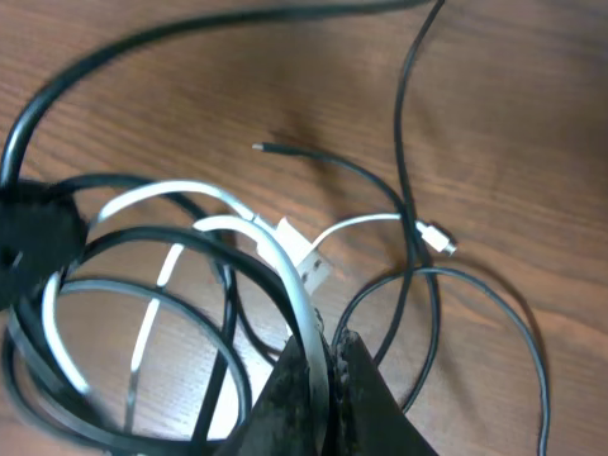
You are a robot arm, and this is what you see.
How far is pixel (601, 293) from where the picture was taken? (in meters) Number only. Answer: 0.259
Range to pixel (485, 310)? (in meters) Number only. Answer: 0.273
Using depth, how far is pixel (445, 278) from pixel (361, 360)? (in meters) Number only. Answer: 0.221
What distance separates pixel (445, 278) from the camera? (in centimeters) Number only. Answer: 28.1
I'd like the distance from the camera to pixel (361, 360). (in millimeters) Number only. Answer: 78
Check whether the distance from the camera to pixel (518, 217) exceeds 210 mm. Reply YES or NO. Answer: YES
